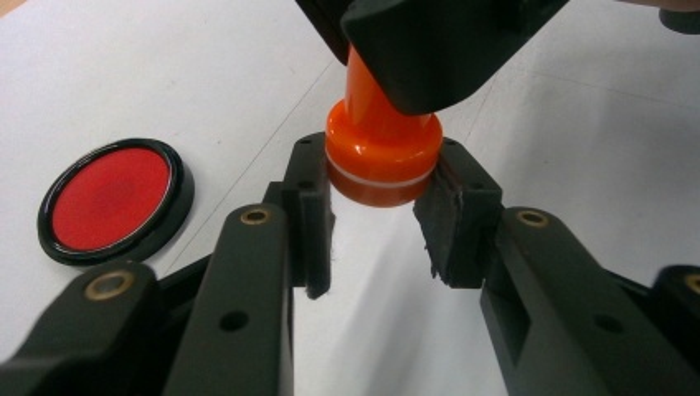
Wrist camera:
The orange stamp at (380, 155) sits 7.8 centimeters from the camera.
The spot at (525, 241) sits 6.9 centimeters from the camera.
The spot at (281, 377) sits 4.6 centimeters from the camera.
